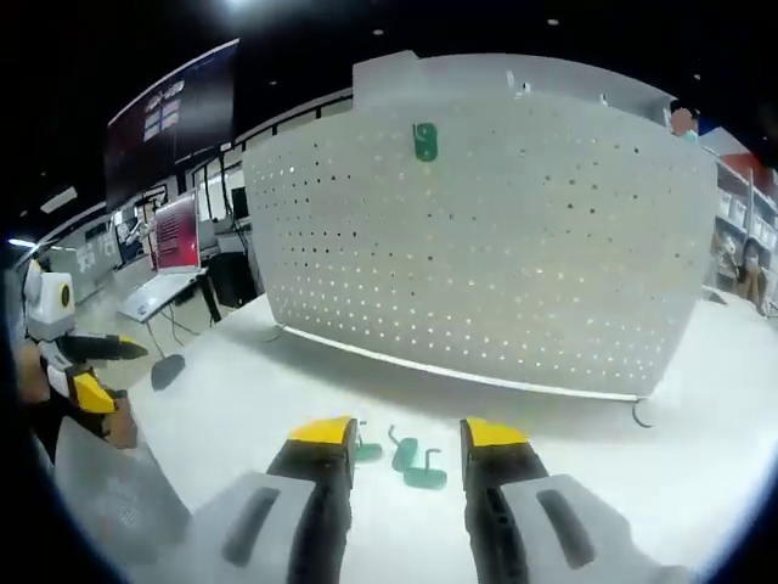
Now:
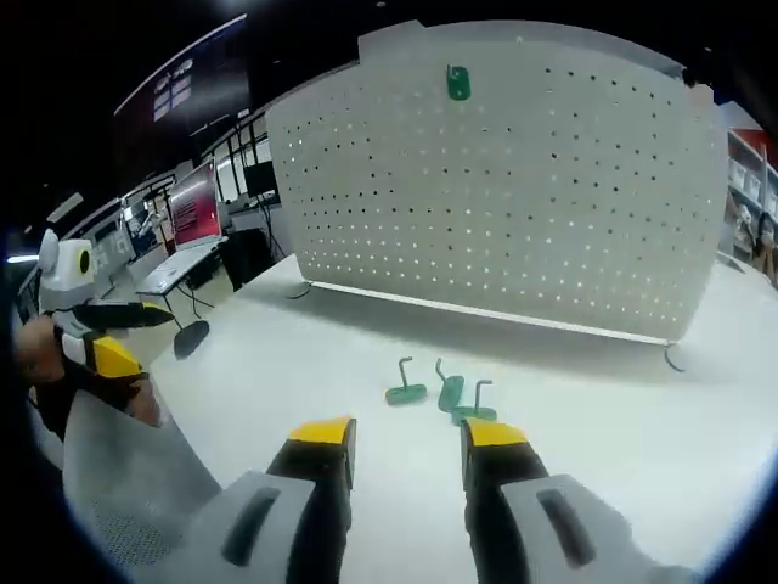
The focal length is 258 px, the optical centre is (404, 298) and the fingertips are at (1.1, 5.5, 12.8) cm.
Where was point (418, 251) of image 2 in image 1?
[386, 307]
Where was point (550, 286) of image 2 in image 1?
[513, 349]
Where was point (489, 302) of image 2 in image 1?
[450, 361]
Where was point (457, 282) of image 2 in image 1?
[421, 341]
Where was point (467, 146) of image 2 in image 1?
[433, 206]
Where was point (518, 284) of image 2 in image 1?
[480, 346]
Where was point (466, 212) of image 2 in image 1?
[431, 272]
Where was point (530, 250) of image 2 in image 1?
[493, 313]
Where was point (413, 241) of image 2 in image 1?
[380, 298]
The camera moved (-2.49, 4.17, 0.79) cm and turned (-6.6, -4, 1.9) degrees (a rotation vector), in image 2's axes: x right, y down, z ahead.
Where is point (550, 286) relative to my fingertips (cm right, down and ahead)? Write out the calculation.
Match in image 1: (513, 349)
Lens distortion: too large to triangulate
Depth ≈ 29.7 cm
Right of the camera ≈ 18.9 cm
Down from the camera ≈ -1.6 cm
From the fingertips = (right, down, depth) − fingertips = (18.9, -1.6, 29.7) − (1.1, 5.5, 12.8) = (17.8, -7.1, 16.9) cm
Between the fingers? no
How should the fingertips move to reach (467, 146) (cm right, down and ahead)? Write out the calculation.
Match in image 1: (433, 206)
Lens distortion: too large to triangulate
Depth ≈ 25.0 cm
Right of the camera ≈ 7.1 cm
Down from the camera ≈ -17.3 cm
From the fingertips = (right, down, depth) − fingertips = (7.1, -17.3, 25.0) − (1.1, 5.5, 12.8) = (6.0, -22.8, 12.2) cm
Between the fingers? no
